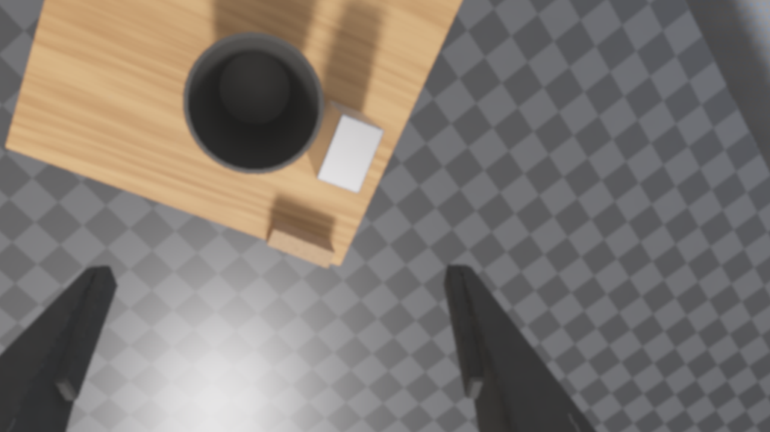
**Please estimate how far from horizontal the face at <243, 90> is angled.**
0°

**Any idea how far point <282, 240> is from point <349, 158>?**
10.5 centimeters

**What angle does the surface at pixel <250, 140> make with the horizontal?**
83°

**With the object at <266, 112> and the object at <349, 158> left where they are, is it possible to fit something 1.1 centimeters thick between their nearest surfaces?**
Yes

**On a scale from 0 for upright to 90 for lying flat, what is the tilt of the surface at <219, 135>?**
7°

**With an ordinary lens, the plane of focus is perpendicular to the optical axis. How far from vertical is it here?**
68°

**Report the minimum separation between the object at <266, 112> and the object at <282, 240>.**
7.3 centimeters

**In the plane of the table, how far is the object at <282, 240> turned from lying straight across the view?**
27°

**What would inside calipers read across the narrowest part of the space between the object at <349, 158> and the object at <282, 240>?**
6.1 centimeters

